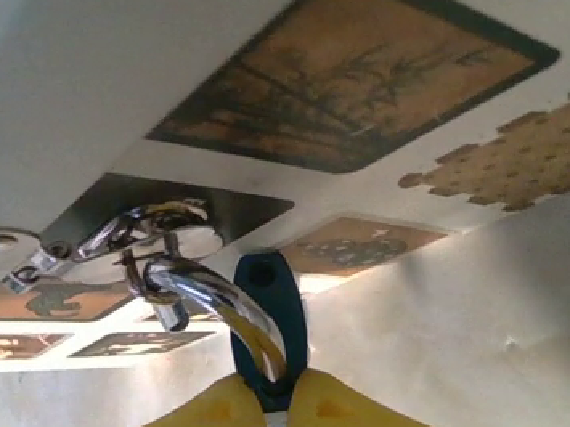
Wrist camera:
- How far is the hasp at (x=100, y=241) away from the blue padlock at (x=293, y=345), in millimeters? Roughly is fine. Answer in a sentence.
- They're about 32 mm apart.
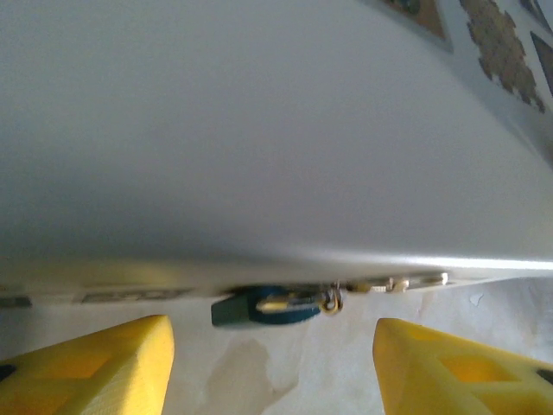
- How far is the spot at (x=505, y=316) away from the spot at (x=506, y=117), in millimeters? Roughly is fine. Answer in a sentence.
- They're about 183 mm apart.
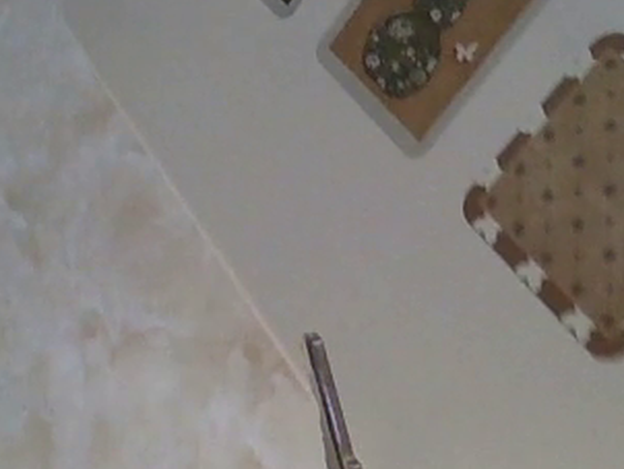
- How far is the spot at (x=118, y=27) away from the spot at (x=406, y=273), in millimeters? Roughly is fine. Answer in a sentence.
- They're about 117 mm apart.
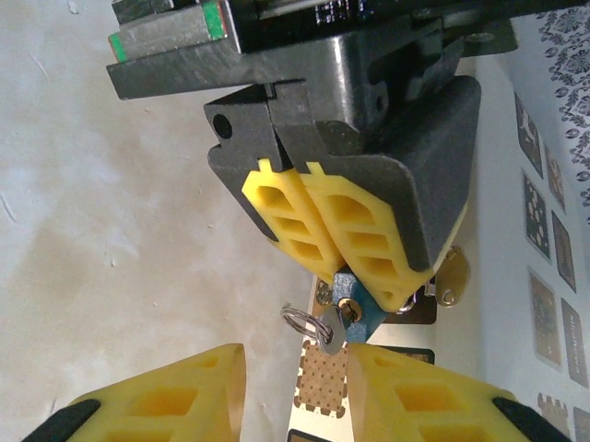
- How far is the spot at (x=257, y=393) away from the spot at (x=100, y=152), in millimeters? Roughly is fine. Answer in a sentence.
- They're about 124 mm apart.
